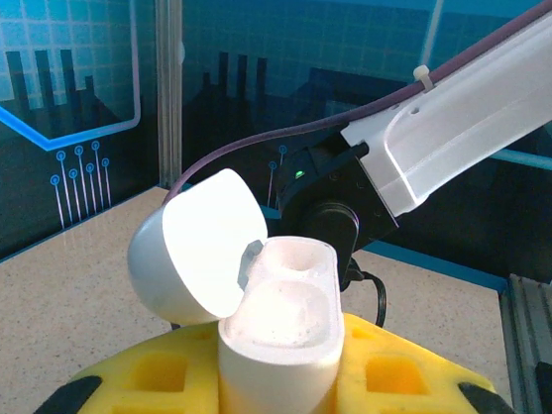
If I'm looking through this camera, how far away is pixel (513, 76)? around 21.0 cm
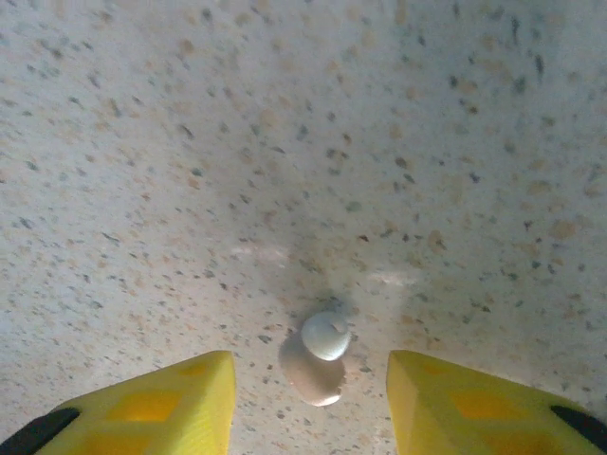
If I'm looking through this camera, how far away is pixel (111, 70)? around 9.3 cm
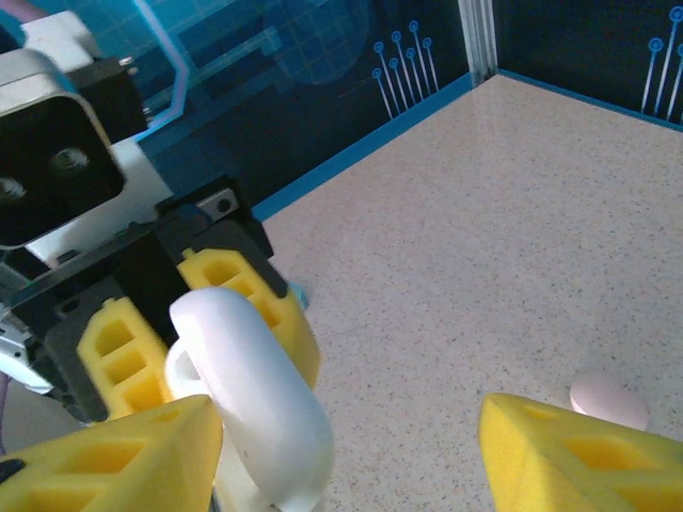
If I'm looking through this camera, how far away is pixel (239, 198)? around 17.8 cm
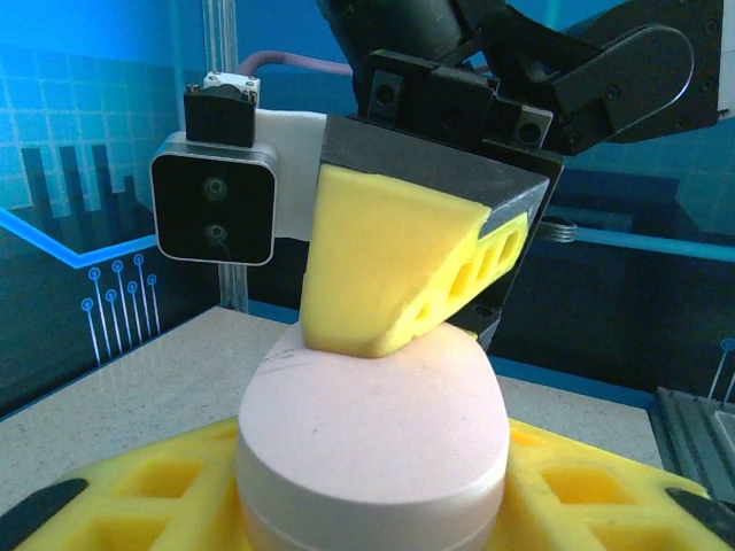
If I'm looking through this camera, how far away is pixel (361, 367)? around 7.3 cm
